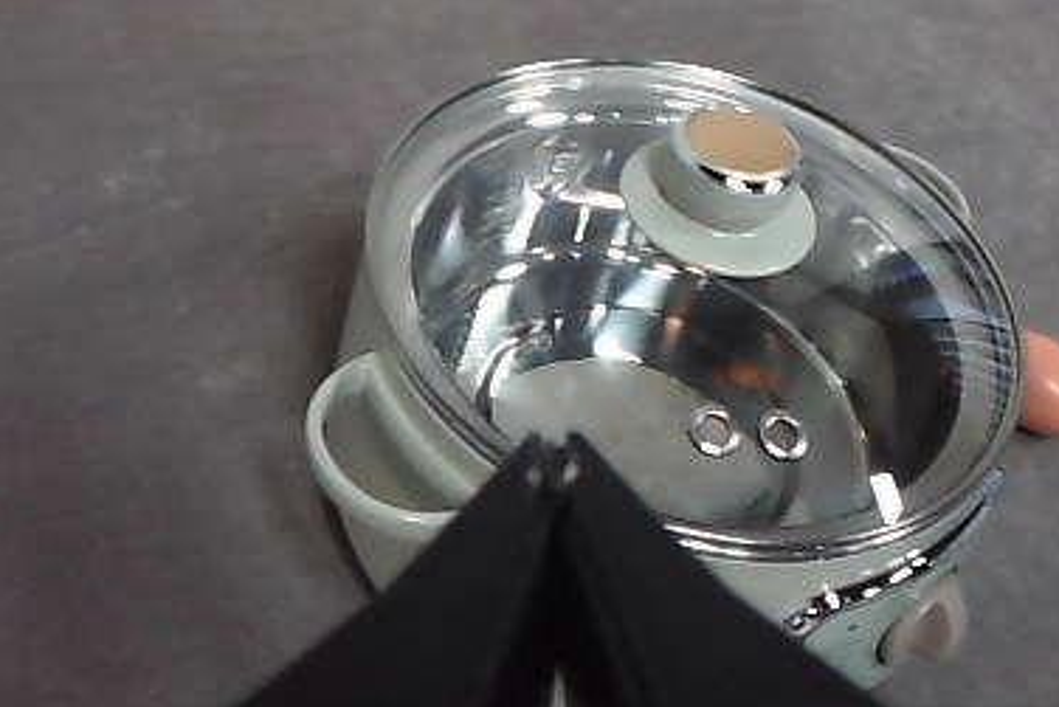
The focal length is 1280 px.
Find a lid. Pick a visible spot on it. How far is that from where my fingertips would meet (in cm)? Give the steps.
Where the fingertips would meet: pixel (552, 476), depth ≈ 13.3 cm
Lid: pixel (561, 294), depth ≈ 55.2 cm
Ahead = object depth − fingertip depth = 55.2 − 13.3 = 41.9 cm
Right of the fingertips ≈ 0.4 cm
Down from the fingertips ≈ 0.6 cm
Distance = √(ahead² + right² + down²) = √(41.9² + 0.4² + 0.6²) = 41.9 cm
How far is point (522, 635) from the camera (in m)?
0.102
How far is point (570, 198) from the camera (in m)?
0.527
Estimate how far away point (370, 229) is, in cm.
43.7
